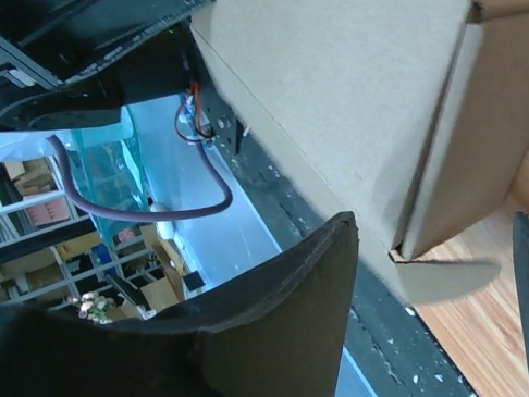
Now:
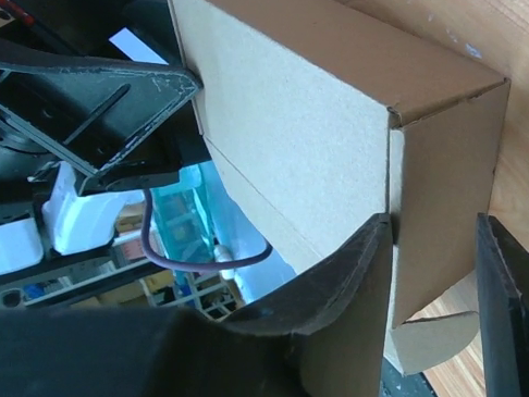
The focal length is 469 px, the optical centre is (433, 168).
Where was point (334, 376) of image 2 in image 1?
on the gripper
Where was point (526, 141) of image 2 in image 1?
out of view
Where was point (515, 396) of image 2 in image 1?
on the gripper
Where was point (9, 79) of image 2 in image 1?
out of view
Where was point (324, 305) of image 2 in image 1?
on the gripper
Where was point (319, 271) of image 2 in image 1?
on the gripper
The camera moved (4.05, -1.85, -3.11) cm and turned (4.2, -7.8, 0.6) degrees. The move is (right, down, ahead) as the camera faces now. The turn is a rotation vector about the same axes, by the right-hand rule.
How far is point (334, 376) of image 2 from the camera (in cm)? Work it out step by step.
Same point in image 1: it moves with the camera, so can't triangulate
Depth by eye ≈ 6.8 cm
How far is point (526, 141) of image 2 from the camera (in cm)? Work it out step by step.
Same point in image 1: out of view, so can't triangulate
Depth by eye ≈ 16.2 cm
